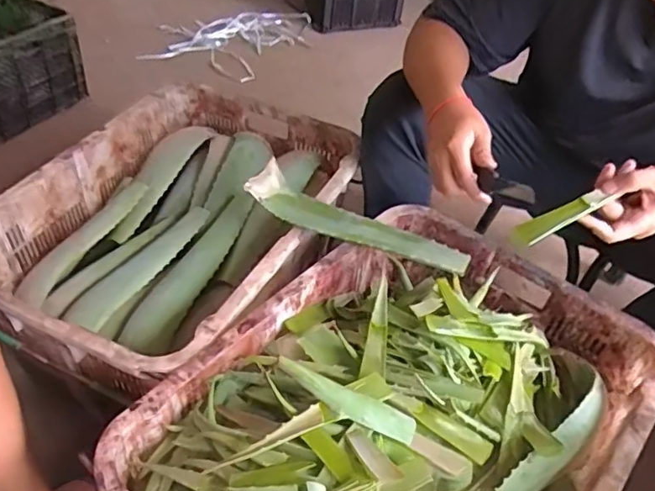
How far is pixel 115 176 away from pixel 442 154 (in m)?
0.709

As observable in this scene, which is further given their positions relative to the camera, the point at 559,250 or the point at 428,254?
the point at 559,250

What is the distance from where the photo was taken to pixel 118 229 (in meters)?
1.044

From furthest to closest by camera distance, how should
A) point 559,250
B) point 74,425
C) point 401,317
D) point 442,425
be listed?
point 559,250, point 74,425, point 401,317, point 442,425

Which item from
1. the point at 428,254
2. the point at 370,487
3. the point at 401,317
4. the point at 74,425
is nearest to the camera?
the point at 370,487

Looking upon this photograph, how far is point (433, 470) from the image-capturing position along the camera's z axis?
0.624 meters

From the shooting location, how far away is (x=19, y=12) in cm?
174.8

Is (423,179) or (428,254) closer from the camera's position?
(428,254)

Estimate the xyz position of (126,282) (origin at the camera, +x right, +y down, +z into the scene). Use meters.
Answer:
(-0.355, 0.064, 0.961)

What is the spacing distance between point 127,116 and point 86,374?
1.772 feet

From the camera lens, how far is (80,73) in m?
1.755

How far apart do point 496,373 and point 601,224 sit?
0.220 meters

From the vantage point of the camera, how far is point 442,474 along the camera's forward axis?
2.053 ft

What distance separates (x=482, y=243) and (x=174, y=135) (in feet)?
2.277

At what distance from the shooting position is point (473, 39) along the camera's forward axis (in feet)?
3.161

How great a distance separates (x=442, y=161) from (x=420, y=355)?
0.836 feet

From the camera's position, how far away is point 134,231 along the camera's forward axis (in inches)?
41.46

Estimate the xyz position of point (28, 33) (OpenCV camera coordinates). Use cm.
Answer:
(-87.1, -61.4, 161.9)

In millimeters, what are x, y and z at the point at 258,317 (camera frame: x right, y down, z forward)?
(-98, 101, 775)

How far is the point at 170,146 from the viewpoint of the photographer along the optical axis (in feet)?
3.928

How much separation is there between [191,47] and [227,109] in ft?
3.597

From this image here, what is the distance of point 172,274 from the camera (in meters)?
0.957

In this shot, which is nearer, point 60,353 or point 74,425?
point 60,353
